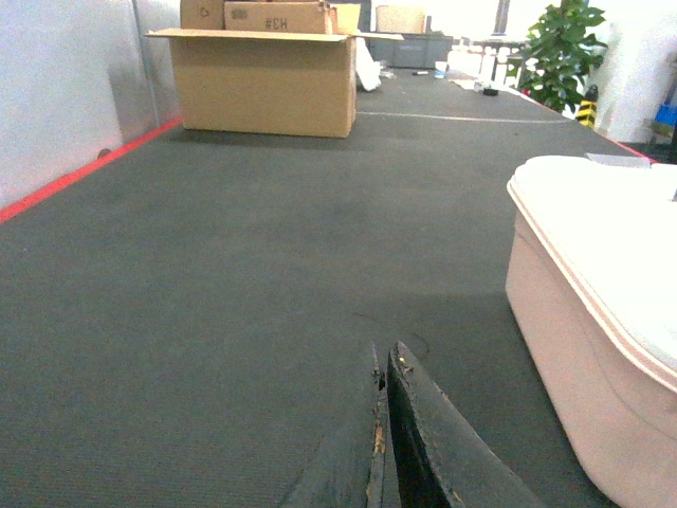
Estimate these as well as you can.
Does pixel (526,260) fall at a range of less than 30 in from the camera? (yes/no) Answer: yes
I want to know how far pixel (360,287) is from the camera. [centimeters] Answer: 52.3 cm from the camera.
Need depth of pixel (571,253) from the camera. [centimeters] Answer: 29.4 cm from the camera.
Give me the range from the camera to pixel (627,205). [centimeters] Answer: About 34.8 cm.
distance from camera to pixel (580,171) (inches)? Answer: It's roughly 16.2 in from the lens.
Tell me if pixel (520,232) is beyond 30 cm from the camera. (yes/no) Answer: yes
